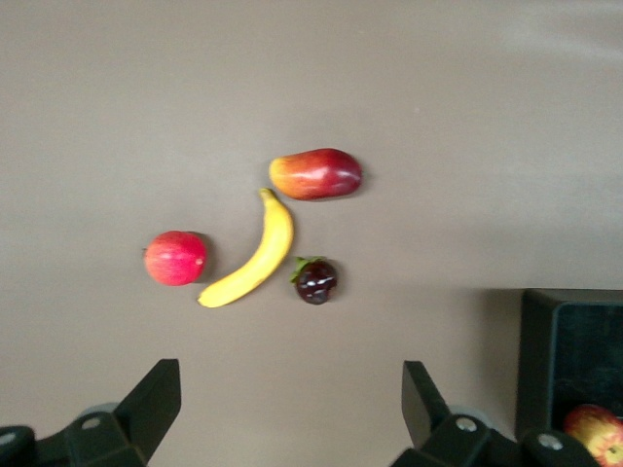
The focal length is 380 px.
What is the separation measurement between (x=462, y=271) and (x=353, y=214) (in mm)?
170

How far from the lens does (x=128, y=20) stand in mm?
538

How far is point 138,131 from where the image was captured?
55.2cm

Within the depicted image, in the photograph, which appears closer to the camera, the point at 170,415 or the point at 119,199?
the point at 170,415

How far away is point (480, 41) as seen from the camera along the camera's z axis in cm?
48.8

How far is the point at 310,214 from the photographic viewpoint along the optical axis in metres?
0.536

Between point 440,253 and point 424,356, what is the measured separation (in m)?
0.150

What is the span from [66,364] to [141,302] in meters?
0.172

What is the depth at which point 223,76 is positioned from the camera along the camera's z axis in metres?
0.530

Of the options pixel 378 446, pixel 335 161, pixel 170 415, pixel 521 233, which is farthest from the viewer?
pixel 378 446

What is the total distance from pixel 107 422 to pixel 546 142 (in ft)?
1.832

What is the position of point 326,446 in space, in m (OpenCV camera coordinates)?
(0.018, 0.315, 0.567)

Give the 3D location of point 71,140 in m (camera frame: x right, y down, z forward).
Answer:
(-0.367, -0.147, 0.565)

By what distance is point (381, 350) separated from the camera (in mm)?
543

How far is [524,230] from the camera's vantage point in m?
0.504

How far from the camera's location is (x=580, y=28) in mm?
474

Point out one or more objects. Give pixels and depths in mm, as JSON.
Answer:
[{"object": "box", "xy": [545, 341], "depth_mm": 438}]

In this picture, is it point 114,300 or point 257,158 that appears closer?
point 257,158
